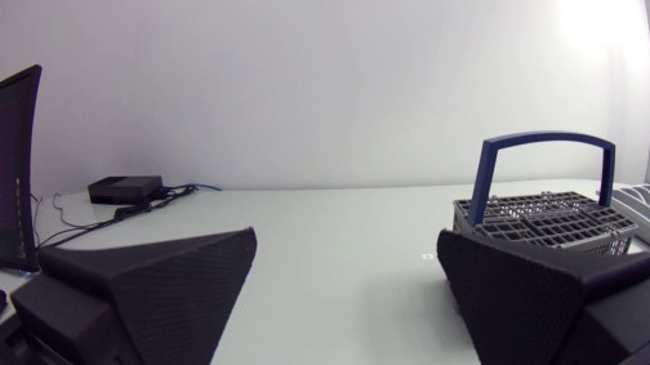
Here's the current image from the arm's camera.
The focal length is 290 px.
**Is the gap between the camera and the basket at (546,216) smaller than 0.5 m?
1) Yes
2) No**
1) Yes

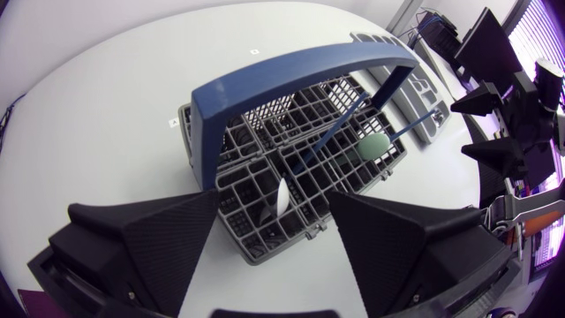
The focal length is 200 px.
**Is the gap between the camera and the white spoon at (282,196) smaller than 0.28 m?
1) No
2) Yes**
2) Yes

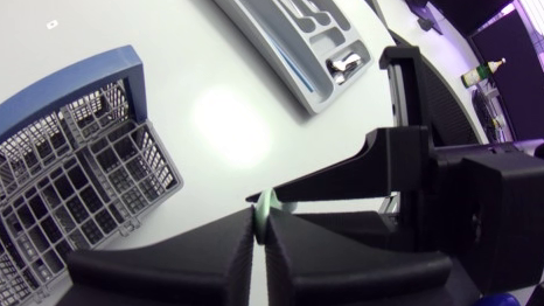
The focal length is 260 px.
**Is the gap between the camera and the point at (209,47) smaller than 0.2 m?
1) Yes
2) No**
2) No

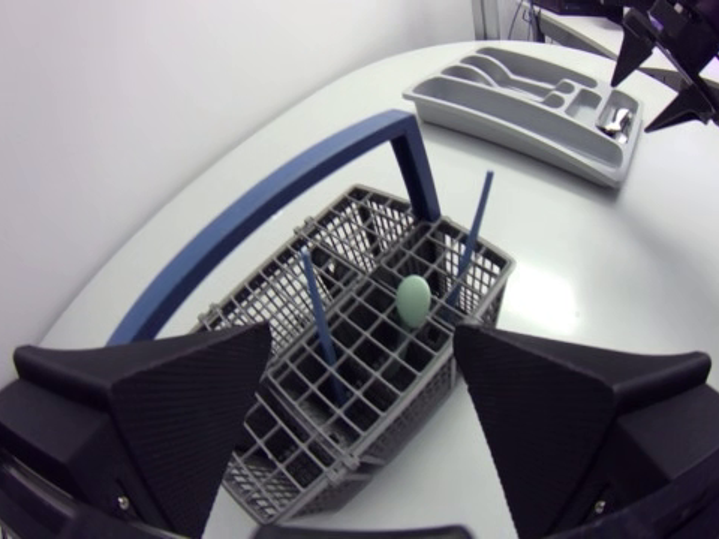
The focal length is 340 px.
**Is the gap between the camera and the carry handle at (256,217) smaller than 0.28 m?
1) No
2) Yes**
2) Yes

